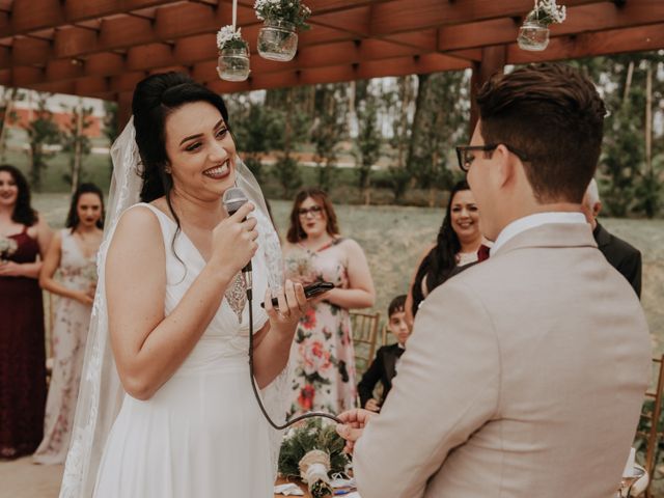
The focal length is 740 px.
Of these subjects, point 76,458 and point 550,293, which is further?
point 76,458

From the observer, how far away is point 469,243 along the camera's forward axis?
13.7ft

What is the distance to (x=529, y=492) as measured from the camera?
3.71 ft

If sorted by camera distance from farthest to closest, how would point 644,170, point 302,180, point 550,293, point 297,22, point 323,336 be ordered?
1. point 302,180
2. point 644,170
3. point 323,336
4. point 297,22
5. point 550,293

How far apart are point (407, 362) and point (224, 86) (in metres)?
6.07

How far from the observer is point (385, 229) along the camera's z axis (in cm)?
1245

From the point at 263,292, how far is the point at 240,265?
41 centimetres

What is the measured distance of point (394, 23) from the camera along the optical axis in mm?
4551

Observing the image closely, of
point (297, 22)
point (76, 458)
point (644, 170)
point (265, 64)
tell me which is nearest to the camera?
point (76, 458)

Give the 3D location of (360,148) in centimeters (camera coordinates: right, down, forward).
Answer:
(54, -190, 1402)

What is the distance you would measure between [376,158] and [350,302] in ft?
31.3

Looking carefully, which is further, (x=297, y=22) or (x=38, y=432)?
(x=38, y=432)

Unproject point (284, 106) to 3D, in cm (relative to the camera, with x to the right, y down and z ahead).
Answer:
(-104, -315, 1627)

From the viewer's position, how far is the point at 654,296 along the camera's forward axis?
9891 millimetres

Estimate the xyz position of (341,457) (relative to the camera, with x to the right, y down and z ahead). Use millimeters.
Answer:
(41, 857, 3039)

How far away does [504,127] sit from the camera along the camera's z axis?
1.20 m

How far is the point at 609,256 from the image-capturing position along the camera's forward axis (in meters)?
3.89

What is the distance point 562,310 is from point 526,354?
9 centimetres

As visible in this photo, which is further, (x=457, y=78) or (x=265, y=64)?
(x=457, y=78)

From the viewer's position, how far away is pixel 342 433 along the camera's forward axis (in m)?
1.53

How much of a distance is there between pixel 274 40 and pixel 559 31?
2.17 metres

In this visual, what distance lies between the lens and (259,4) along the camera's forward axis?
3.02 meters

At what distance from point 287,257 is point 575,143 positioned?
3959 mm
